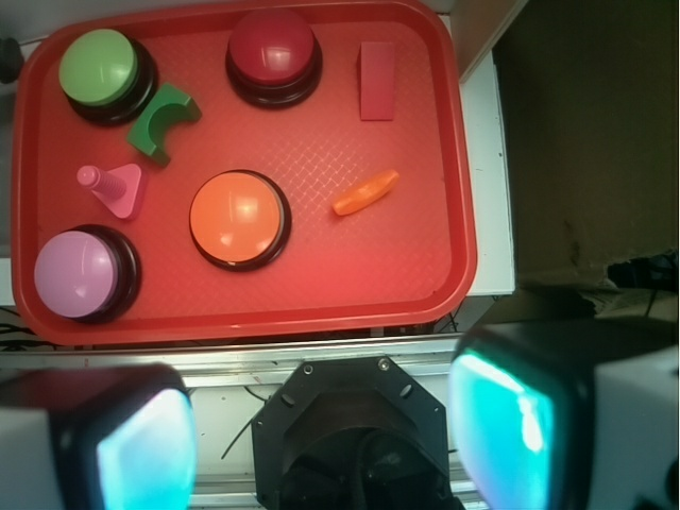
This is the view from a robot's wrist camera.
Q1. Point (x=424, y=221) is it farther from camera than point (x=530, y=227)?
A1. Nope

Q2. Along the viewing direction, how far away is point (x=181, y=200)?
A2. Around 0.315 m

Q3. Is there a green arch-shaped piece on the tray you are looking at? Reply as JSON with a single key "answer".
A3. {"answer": "yes"}

Q4. How far is the orange button at pixel (x=237, y=218) from me, looking through this camera?
A4. Around 0.282 m

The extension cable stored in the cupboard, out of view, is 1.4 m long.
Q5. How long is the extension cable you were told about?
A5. 1.4 m

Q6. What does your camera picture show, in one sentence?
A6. It shows a red tray of colourful buttons and small blocks seen from above, with gripper fingers at the bottom of the view.

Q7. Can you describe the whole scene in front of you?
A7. A red tray with rounded corners sits on a white surface, holding four round buttons with dark bases and several small coloured pieces, including a green arch and a pink triangle with a peg. Two gripper fingers with glowing blue-green pads reach in from the bottom corners, with a dark angular mount between them. Off to the right, the floor looks dark and brownish.

